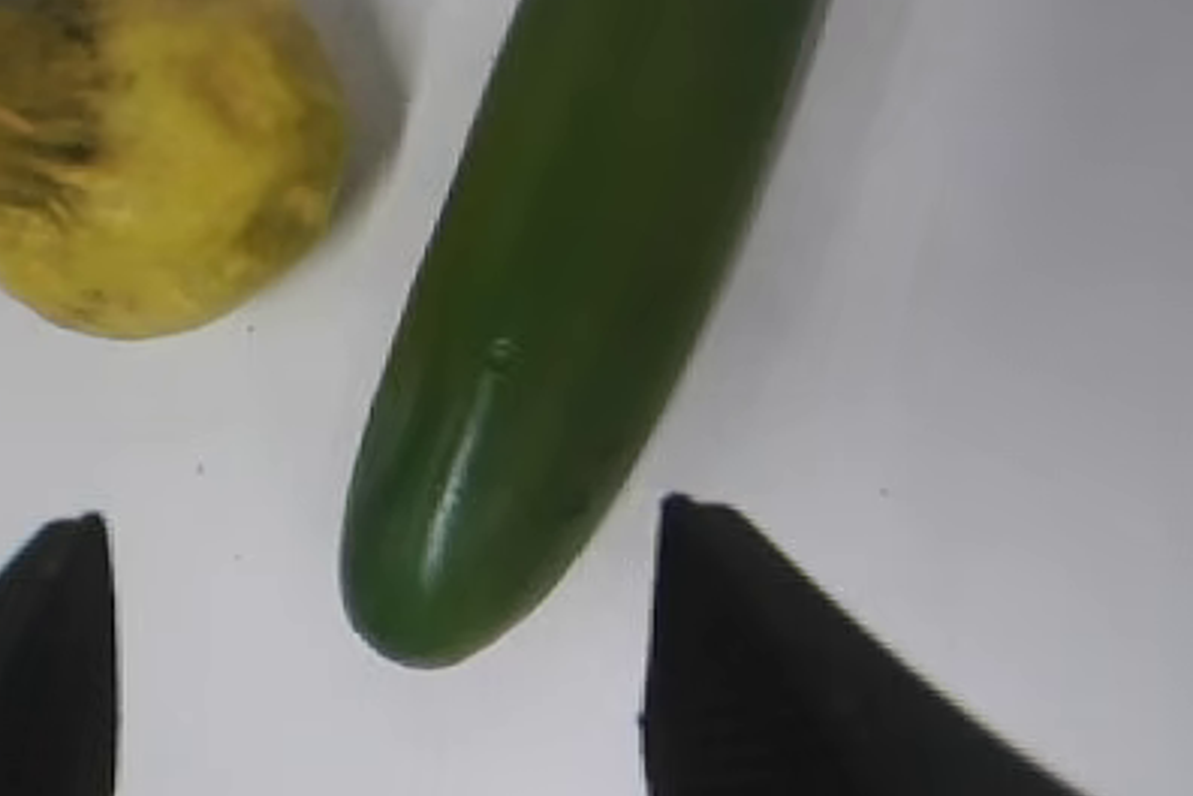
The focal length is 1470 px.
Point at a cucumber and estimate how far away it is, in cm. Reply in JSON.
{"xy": [582, 245], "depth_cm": 23.7}
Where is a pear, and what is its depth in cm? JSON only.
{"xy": [128, 134], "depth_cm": 23.9}
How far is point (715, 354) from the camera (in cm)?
26.4
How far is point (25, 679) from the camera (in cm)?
9.2
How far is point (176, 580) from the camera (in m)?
0.295
